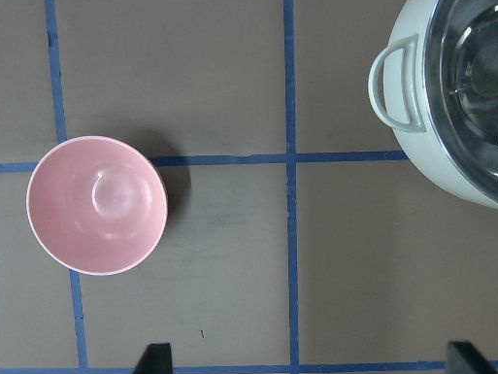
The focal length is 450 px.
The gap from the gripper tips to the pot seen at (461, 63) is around 34.3 cm.
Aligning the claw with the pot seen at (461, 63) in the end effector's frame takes 16.1 cm to the right and 14.7 cm up.
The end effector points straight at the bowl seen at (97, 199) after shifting 19.6 cm to the left and 1.6 cm up.
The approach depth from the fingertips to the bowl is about 31.7 cm.
